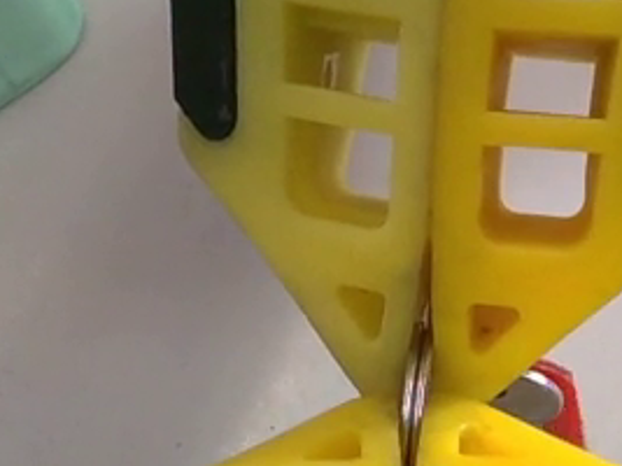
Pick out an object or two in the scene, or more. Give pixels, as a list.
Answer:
- red tag (553,392)
- thin keyring (408,385)

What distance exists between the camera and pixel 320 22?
0.276ft

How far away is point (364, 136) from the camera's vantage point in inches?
3.67

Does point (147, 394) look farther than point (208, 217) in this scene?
No

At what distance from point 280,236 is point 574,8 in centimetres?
3.6

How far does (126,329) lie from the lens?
0.339 meters

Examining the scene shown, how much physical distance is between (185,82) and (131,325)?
26.3 centimetres

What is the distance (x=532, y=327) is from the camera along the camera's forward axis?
0.088 metres

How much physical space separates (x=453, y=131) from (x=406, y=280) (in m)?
0.016

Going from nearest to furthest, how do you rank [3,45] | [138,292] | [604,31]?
[604,31] < [138,292] < [3,45]

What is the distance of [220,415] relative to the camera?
0.308 metres

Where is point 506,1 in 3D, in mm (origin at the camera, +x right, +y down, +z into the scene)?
(17, -20, 75)

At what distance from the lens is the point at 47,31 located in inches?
16.81

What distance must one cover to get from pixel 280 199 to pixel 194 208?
0.905 ft

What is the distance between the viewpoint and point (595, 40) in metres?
0.075

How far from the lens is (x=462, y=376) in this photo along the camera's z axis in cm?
9.2

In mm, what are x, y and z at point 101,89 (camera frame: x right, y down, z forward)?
(-95, -66, 422)

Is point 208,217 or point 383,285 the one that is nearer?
point 383,285
